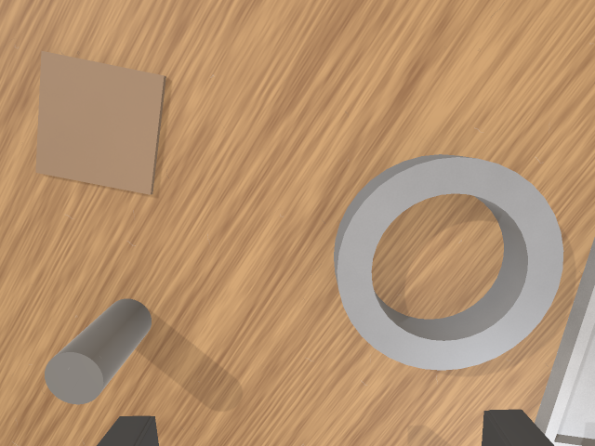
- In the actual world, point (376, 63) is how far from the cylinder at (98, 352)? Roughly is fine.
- 19 cm
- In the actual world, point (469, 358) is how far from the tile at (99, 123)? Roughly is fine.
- 22 cm
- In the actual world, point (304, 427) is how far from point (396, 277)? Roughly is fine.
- 11 cm
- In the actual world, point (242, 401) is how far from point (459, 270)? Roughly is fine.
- 15 cm
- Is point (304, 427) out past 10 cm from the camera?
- yes
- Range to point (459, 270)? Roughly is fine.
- 22 cm
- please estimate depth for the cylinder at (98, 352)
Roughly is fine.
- 18 cm
